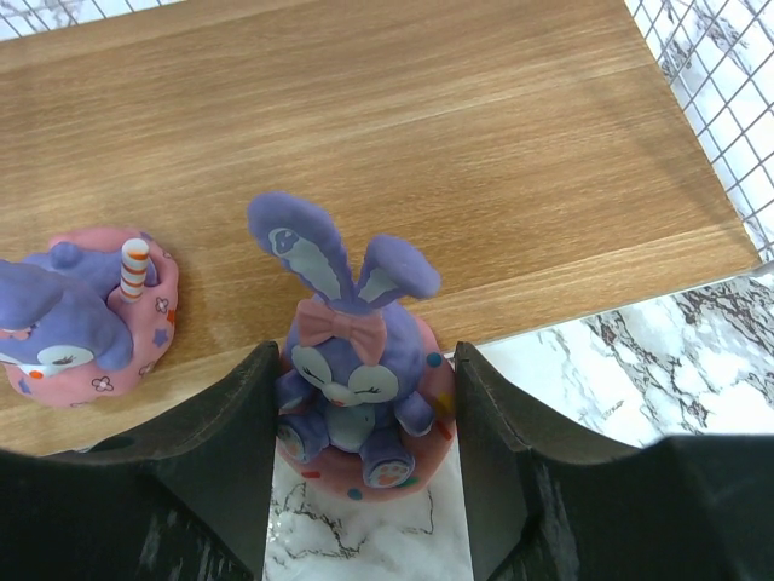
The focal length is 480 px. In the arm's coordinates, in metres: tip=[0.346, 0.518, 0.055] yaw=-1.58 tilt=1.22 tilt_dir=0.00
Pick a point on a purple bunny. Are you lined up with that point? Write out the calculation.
Purple bunny: at (353, 347)
Spot straight below the gripper: (370, 355)
Offset right in the image ≈ -0.002 m
Offset up in the image ≈ -0.006 m
Image right, in the arm's axes = (cos(yaw), sin(yaw)) = (cos(-1.58), sin(-1.58)) = (-0.009, -1.000)
Image up, in the arm's axes = (-sin(yaw), cos(yaw)) = (1.000, -0.009)
Move = offset right · image right + offset up · image up = -0.002 · (-0.009, -1.000) + (-0.006) · (1.000, -0.009) = (-0.006, 0.002) m
Goal = tip + move = (0.346, 0.518) + (-0.006, 0.002) = (0.340, 0.520) m
Length of the move = √((-0.006)² + 0.002²) = 0.006 m
Lined up (within 0.02 m)? 0.006 < 0.02, so yes
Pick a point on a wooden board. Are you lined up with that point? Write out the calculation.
Wooden board: at (512, 136)
Spot straight below the gripper: (370, 355)
Offset right in the image ≈ 0.056 m
Offset up in the image ≈ 0.094 m
Image right, in the arm's axes = (cos(yaw), sin(yaw)) = (cos(-1.58), sin(-1.58)) = (-0.009, -1.000)
Image up, in the arm's axes = (-sin(yaw), cos(yaw)) = (1.000, -0.009)
Move = offset right · image right + offset up · image up = 0.056 · (-0.009, -1.000) + 0.094 · (1.000, -0.009) = (0.093, -0.057) m
Goal = tip + move = (0.346, 0.518) + (0.093, -0.057) = (0.439, 0.461) m
Length of the move = √(0.093² + (-0.057)²) = 0.109 m
Lined up (within 0.02 m)? 0.109 ≥ 0.02, so no
